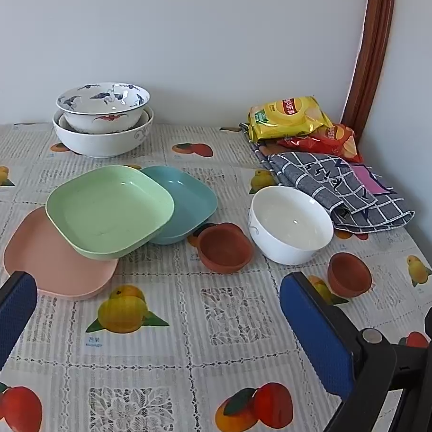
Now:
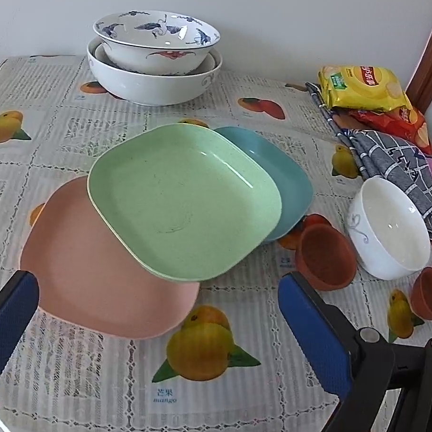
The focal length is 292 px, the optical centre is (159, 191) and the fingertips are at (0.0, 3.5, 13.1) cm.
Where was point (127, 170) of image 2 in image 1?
[74, 198]
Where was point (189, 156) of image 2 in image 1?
[116, 186]
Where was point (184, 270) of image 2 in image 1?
[106, 254]
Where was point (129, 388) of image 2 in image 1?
[70, 336]
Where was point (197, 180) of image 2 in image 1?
[121, 201]
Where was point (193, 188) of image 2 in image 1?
[117, 206]
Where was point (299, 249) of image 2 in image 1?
[198, 244]
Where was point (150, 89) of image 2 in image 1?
[98, 145]
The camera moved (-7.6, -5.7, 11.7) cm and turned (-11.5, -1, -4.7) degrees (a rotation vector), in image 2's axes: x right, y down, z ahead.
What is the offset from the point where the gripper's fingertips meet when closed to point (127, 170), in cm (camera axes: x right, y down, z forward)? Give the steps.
Same point in image 1: (74, 198)
Lens distortion: too large to triangulate
Depth: about 25.6 cm
Right of the camera = (x - centre x) * depth / focal length = (127 - 159) * 25.6 / 292 = -2.8 cm
Down from the camera = (y - centre y) * depth / focal length = (170 - 191) * 25.6 / 292 = -1.8 cm
Offset = (right, down, depth) - fingertips = (-2.8, -1.8, 25.6) - (0.0, 3.5, 13.1) = (-2.8, -5.3, 12.5) cm
Between the fingers? no
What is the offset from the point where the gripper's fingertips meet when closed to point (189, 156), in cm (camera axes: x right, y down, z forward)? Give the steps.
Same point in image 1: (116, 186)
Lens distortion: small
Corrected for the turn = (116, 186) rotated by (11.5, 1, 4.7) degrees = (123, 123)
Shift in x = 123 - 189 = -66 px
Pixels from centre = 123 - 159 = -36 px
Depth = (focal length * move right - pixels from centre * move ahead) / shift = (292 * (-7.6) - (-36) * 11.7) / (-66) = (-2219.2 - (-421.2)) / (-66) = -1798 / (-66) = 27.2 cm
Right of the camera = (x - centre x) * depth / focal length = (189 - 159) * 27.2 / 292 = 2.8 cm
Down from the camera = (y - centre y) * depth / focal length = (156 - 191) * 27.2 / 292 = -3.3 cm
Offset = (right, down, depth) - fingertips = (2.8, -3.3, 27.2) - (0.0, 3.5, 13.1) = (2.8, -6.8, 14.1) cm
Between the fingers? no
